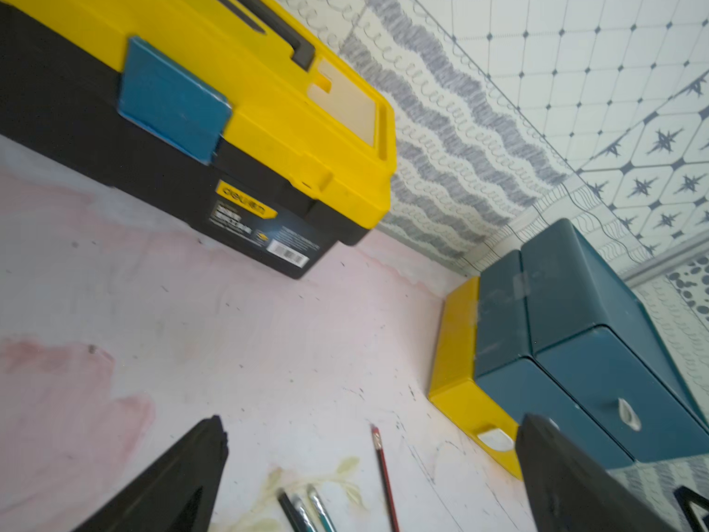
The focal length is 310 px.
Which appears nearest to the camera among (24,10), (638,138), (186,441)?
(186,441)

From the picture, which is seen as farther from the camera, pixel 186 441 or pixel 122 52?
pixel 122 52

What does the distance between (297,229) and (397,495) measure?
273mm

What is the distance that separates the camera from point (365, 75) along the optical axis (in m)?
0.397

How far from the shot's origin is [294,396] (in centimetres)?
31.2

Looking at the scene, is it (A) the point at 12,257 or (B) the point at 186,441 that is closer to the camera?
(B) the point at 186,441

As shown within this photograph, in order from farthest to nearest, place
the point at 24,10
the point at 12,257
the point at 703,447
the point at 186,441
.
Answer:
1. the point at 703,447
2. the point at 12,257
3. the point at 24,10
4. the point at 186,441

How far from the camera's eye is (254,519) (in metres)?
0.247

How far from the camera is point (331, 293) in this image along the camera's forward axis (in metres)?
0.408

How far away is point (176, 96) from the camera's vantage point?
0.717 feet

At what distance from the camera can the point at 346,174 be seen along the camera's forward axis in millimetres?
261

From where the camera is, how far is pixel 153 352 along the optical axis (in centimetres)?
26.4

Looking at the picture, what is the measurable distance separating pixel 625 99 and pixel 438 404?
1.581ft

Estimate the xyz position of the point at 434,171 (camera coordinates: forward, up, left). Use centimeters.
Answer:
(50.4, 14.6, -13.3)

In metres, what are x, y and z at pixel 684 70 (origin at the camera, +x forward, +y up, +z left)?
(0.393, 0.250, -0.450)

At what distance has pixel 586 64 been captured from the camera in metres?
0.387

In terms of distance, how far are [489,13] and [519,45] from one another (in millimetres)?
57

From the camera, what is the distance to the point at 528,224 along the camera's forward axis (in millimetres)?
593

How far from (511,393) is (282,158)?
327 millimetres

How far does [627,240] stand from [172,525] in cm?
85.4

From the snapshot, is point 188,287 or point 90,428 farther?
point 188,287

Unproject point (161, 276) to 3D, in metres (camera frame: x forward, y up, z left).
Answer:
(0.298, -0.009, 0.175)

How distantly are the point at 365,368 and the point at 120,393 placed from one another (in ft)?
0.763
